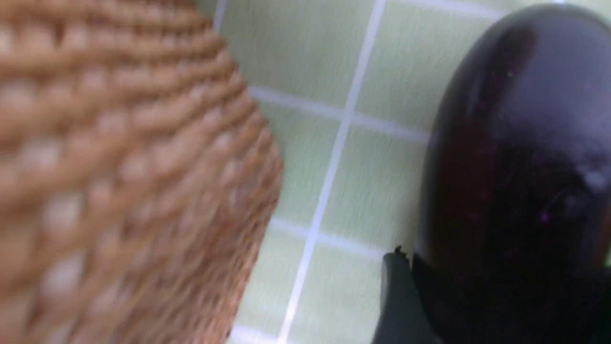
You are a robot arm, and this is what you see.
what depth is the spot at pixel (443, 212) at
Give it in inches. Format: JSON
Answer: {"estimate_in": 3.9}
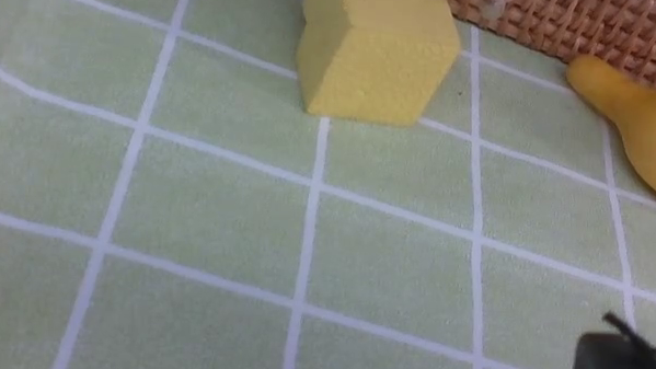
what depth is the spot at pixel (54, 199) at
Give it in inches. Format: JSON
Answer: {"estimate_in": 9.0}
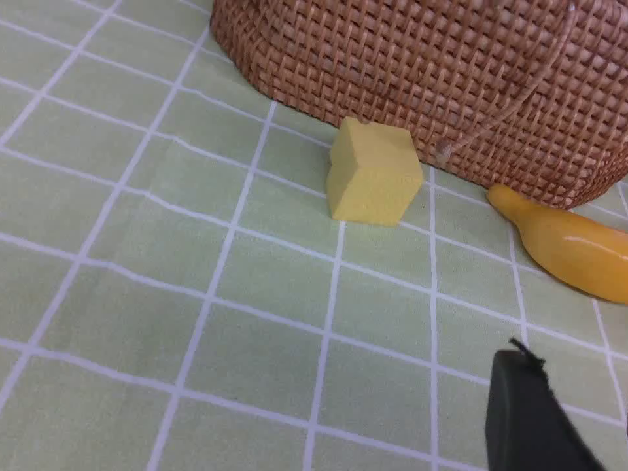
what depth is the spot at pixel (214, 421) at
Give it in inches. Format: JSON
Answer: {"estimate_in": 7.7}
